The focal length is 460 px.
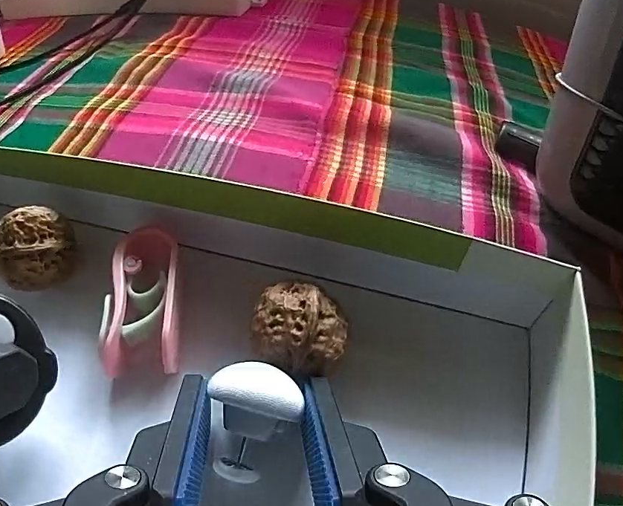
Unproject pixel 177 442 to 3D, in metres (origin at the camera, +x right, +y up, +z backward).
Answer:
(-0.027, -0.039, -0.085)

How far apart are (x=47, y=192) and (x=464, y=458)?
0.172 meters

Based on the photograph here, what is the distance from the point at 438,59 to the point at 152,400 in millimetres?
274

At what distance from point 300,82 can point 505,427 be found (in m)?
0.199

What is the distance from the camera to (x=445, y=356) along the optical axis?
14.0 centimetres

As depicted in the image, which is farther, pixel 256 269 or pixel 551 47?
pixel 551 47

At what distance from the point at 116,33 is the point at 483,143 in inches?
10.16

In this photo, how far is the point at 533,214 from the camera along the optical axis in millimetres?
191

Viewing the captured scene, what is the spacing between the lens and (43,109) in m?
0.217

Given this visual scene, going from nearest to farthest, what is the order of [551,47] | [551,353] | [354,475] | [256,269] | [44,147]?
[354,475], [551,353], [256,269], [44,147], [551,47]

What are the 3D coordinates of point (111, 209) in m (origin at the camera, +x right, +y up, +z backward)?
(-0.070, 0.016, -0.151)

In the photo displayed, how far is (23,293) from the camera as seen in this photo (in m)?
0.141

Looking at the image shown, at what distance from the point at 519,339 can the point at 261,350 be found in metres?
0.089

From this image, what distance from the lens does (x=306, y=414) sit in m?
0.106

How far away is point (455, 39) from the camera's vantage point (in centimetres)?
31.3

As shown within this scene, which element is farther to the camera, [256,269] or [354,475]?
[256,269]

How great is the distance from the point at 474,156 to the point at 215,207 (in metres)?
0.131

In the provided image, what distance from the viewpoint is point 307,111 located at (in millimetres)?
222

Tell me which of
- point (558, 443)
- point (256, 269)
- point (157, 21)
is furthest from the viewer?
point (157, 21)

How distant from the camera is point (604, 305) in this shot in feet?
0.531

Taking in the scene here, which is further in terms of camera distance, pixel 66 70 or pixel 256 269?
pixel 66 70

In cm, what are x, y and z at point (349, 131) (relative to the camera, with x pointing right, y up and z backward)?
(1.9, 5.8, -21.3)

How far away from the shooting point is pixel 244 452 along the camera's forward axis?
0.115 m
